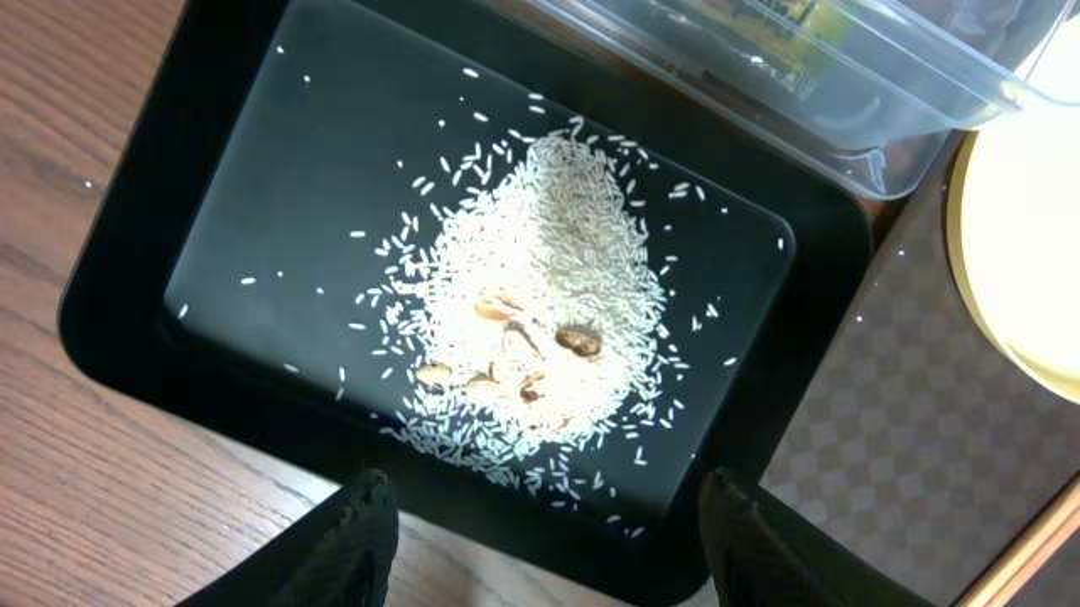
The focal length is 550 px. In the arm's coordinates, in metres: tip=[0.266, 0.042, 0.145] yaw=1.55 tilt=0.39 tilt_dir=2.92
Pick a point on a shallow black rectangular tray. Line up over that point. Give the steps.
Shallow black rectangular tray: pixel (129, 346)
Where the gripper would land: (513, 356)
Error right in the image ≈ -0.157 m
Error up in the image ≈ 0.006 m
Image right, in the arm's axes = (cos(yaw), sin(yaw)) = (cos(1.55), sin(1.55)) = (0.021, 1.000)
Image up, in the arm's axes = (-sin(yaw), cos(yaw)) = (-1.000, 0.021)
Move = error right * image right + error up * image up = -0.157 * (0.021, 1.000) + 0.006 * (-1.000, 0.021) = (-0.009, -0.157) m
Target = tip + move = (0.266, 0.042) + (-0.009, -0.157) = (0.257, -0.115) m
Distance to move = sqrt((-0.009)^2 + (-0.157)^2) = 0.157 m
Lined up to begin with (within 0.02 m)? 0.157 >= 0.02, so no
